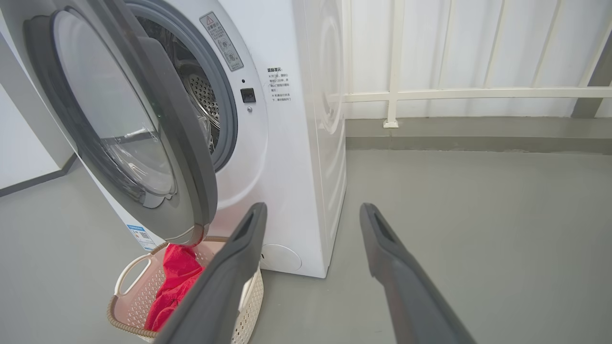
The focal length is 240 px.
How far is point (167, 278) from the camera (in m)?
0.47
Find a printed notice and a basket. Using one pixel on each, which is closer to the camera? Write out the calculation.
Printed notice: at (279, 87), depth ≈ 32.2 cm
Basket: at (130, 302), depth ≈ 45.9 cm
Comparison: 32.2 < 45.9
Closer to the camera: printed notice
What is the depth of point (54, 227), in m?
0.87
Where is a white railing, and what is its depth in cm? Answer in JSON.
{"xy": [549, 91], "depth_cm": 86.6}
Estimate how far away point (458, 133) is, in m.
0.96
